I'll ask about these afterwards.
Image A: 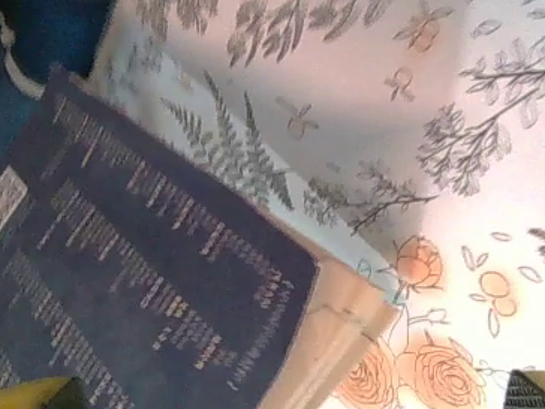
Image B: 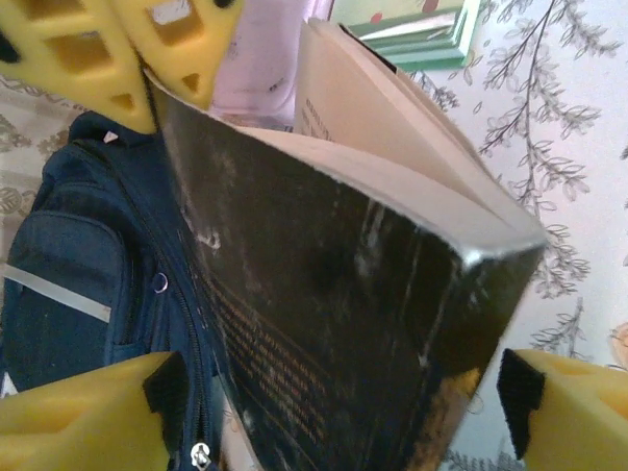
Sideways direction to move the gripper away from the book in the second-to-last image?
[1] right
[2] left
1

